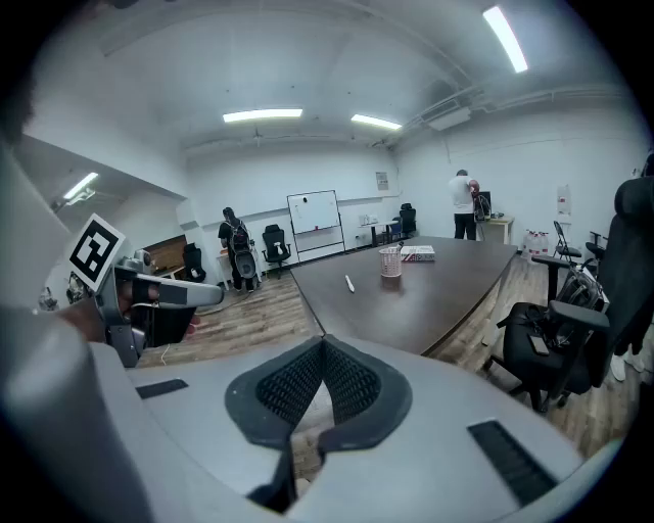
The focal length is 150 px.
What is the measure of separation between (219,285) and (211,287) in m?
3.728

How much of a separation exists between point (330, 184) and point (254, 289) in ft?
9.830

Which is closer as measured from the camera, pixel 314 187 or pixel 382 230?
pixel 314 187

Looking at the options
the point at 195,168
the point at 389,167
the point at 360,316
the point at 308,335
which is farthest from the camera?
the point at 389,167

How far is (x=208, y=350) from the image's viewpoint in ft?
4.016

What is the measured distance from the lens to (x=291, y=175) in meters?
3.296

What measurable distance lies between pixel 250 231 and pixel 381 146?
4.480m

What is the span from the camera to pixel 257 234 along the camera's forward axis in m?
3.306

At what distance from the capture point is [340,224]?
3.840m

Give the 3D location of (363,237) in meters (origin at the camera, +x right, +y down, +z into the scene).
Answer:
(1.052, -0.608, 4.235)

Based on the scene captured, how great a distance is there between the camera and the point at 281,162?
3169 millimetres

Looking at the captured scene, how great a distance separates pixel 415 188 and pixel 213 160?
5.205 metres

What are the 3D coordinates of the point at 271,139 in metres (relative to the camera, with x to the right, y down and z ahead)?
(-1.217, -2.682, 2.838)

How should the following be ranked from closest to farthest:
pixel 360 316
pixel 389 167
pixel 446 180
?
pixel 360 316, pixel 446 180, pixel 389 167

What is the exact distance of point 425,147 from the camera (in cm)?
313.5

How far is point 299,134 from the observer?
2.917 meters

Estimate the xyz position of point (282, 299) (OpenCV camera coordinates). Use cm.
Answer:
(-64.6, 60.9, 222.0)

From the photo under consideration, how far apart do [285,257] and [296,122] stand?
2955mm

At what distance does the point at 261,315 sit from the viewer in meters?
1.863

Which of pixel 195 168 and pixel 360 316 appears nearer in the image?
pixel 360 316

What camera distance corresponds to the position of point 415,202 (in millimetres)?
3968

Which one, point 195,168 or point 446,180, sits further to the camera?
point 446,180

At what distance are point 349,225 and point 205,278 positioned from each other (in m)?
3.738
